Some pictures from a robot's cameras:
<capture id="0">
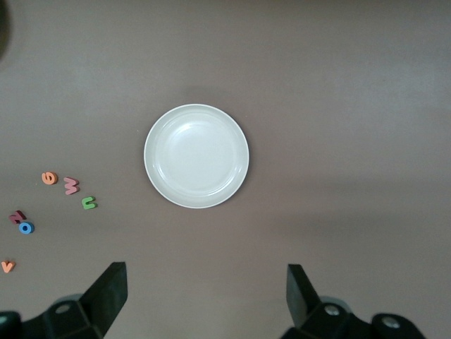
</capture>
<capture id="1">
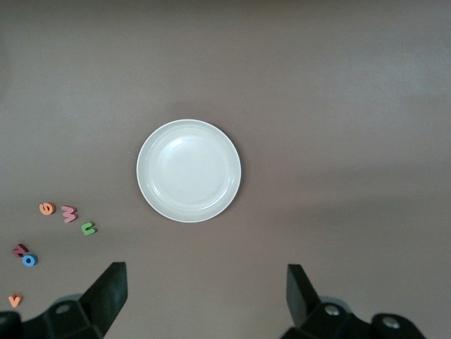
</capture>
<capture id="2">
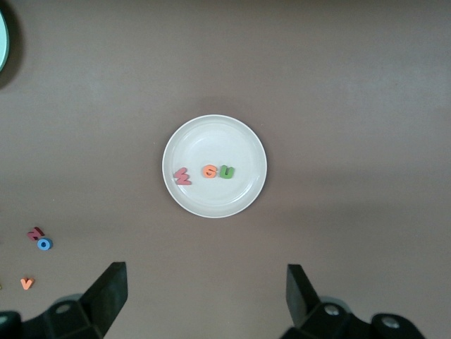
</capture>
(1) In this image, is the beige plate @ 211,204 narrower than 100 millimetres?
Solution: nope
